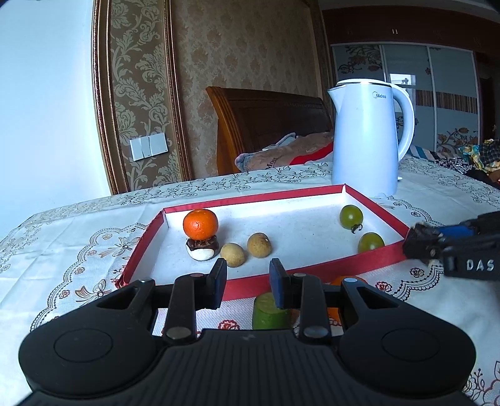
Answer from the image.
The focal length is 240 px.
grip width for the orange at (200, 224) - 4.3 cm
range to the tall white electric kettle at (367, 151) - 39.8 cm
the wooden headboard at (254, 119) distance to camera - 139.2 cm
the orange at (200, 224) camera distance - 26.9 cm
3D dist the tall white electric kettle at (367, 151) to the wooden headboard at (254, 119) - 110.5 cm
